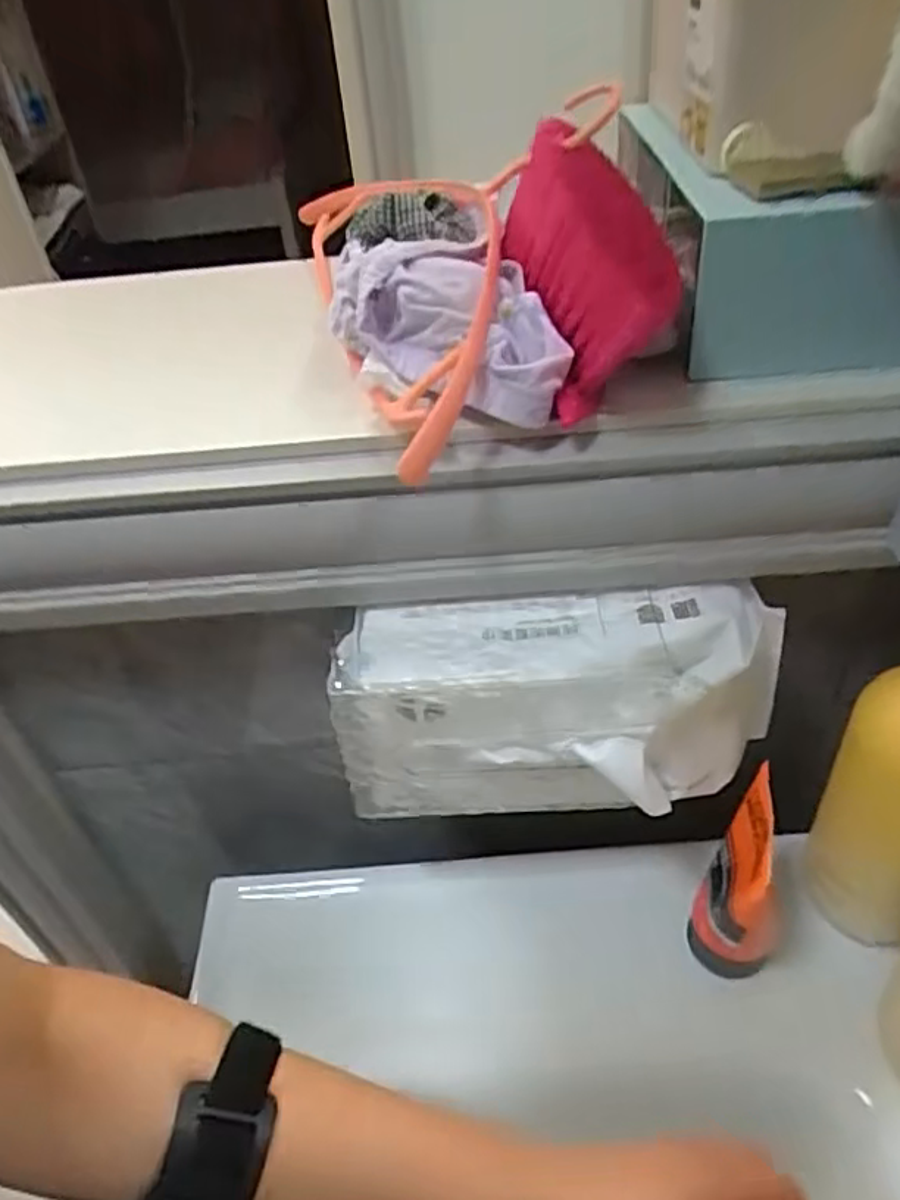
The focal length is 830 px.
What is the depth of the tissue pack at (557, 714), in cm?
45.1
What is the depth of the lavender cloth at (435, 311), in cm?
41.0
